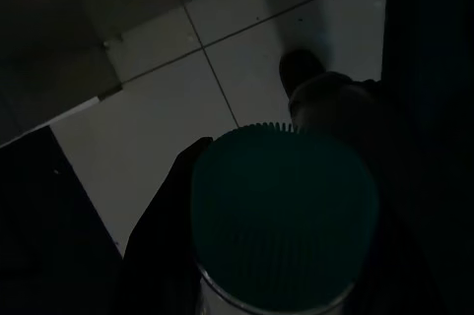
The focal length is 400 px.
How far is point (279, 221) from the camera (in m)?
0.067
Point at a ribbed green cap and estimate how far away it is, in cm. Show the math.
Position in the image: (285, 199)
Opposite edges: (192, 202), (370, 237)
Apparent span = √((370 − 192)² + (237 − 202)²) = 181 px
True span ≈ 3.1 cm
Depth = focal length × true span / apparent span = 400 × 3.1 / 181 = 6.9 cm
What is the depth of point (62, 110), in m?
0.479
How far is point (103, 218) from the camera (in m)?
0.742
